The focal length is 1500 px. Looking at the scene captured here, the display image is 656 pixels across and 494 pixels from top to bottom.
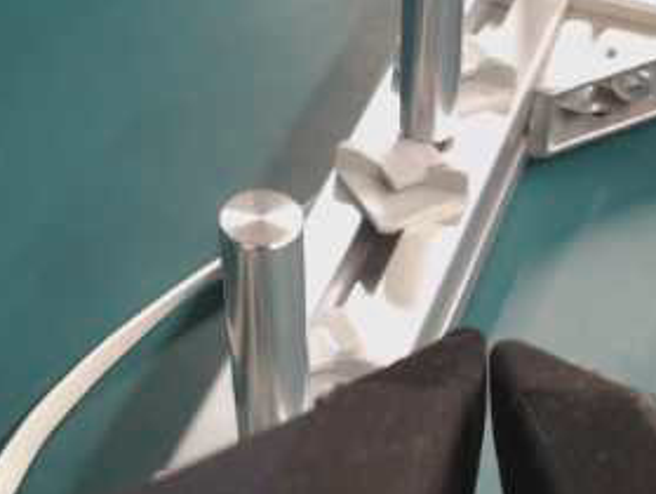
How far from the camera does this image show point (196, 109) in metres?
0.360

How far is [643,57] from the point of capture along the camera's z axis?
1.089 feet

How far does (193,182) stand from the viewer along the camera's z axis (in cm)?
34.1

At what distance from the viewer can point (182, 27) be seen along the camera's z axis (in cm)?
38.2

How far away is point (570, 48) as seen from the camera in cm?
33.6

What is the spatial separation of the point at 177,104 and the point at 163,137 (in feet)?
0.040

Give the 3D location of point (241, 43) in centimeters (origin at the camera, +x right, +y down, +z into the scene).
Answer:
(-2.1, -5.1, 37.8)

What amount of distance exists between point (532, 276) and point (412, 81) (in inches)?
2.23

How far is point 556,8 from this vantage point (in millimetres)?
339

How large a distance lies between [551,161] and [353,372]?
111mm

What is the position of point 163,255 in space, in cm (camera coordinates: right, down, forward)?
(-3.5, 0.2, 32.5)

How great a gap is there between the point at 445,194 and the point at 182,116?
0.093 meters

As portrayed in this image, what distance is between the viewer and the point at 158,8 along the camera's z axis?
1.273 feet

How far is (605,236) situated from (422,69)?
0.069 m

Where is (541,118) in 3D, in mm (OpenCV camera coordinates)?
(47, -28, 329)

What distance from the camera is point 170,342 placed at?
0.307 meters

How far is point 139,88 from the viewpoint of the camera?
36.5 cm
